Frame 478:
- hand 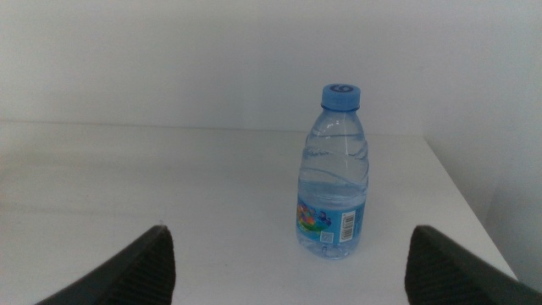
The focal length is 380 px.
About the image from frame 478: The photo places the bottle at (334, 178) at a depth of 342 mm.
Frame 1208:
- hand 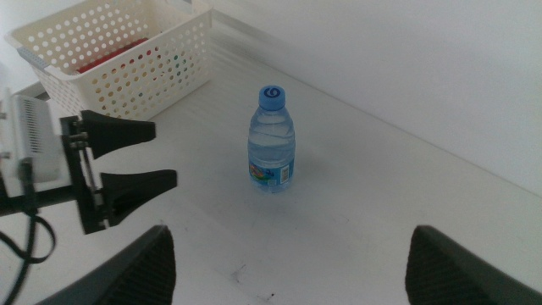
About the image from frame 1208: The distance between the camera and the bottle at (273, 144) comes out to 479 mm.
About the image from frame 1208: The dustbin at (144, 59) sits 571 mm from the camera.
